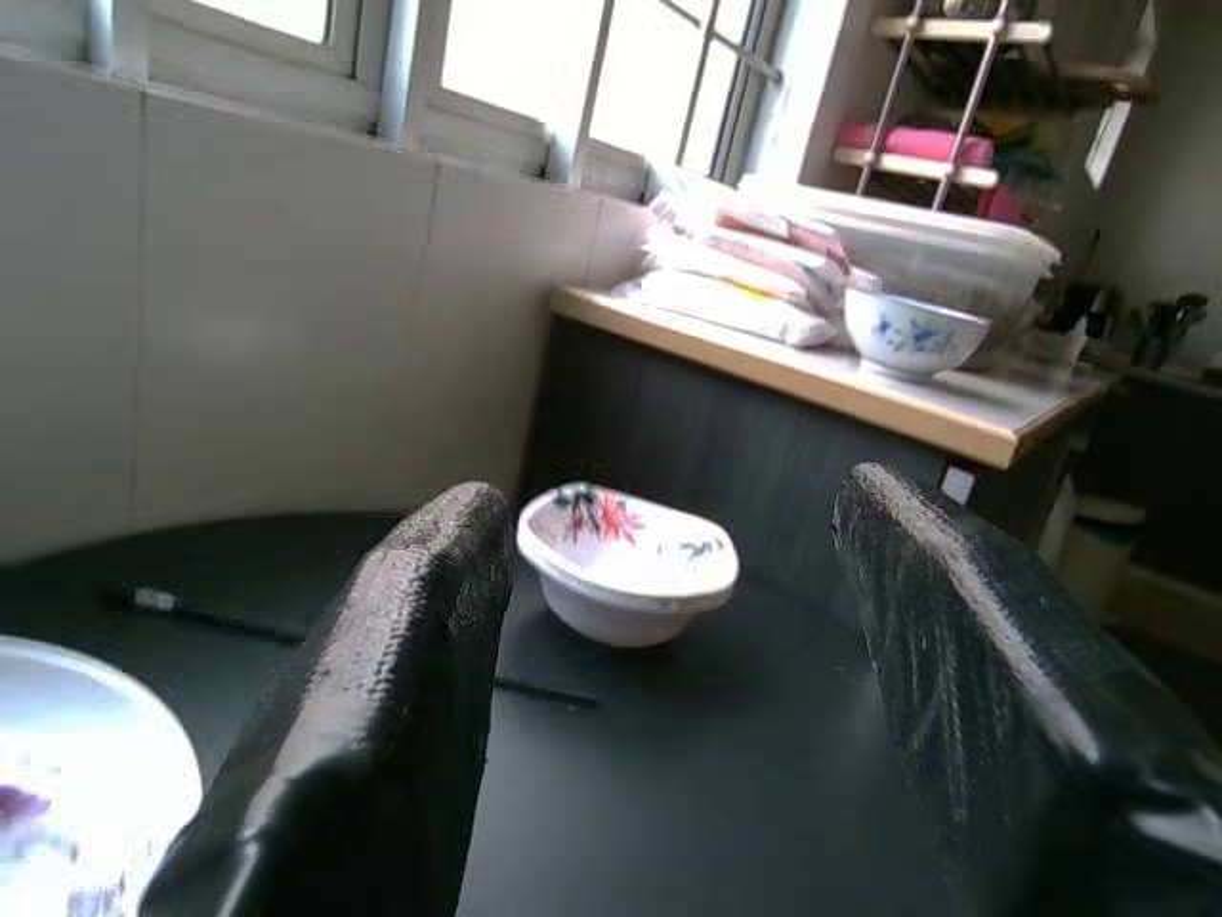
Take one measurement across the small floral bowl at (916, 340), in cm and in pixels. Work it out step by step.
Real span ≈ 10.1 cm
Edge pixels: (846, 324), (973, 353)
Apparent span = √((973 - 846)² + (353 - 324)²) = 130 px
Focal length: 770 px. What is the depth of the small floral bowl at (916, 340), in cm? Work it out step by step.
Distance from the camera = focal length · real span / apparent span = 770 · 10.1 / 130 = 59.8 cm
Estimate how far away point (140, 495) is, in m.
0.477
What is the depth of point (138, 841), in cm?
24.9
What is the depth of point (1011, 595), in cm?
6.8
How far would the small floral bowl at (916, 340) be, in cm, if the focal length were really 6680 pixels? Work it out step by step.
Distance from the camera = focal length · real span / apparent span = 6680 · 10.1 / 130 = 519.0 cm
